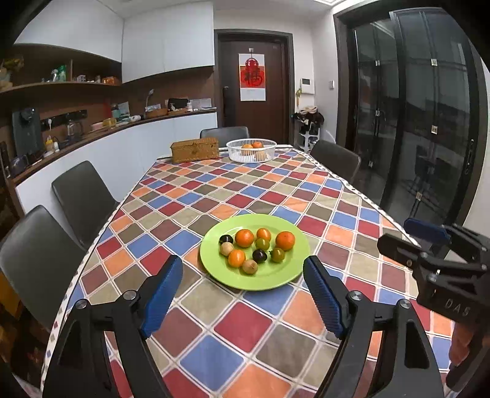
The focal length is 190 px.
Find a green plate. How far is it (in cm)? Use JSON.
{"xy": [271, 275], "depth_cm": 31.6}
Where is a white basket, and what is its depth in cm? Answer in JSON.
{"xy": [240, 155], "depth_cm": 87.5}
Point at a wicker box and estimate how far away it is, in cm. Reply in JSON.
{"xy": [203, 148], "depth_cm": 94.5}
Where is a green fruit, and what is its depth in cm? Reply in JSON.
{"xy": [261, 243], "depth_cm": 37.1}
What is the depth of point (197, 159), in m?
0.963
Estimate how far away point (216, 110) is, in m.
1.914
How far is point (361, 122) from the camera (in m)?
1.492
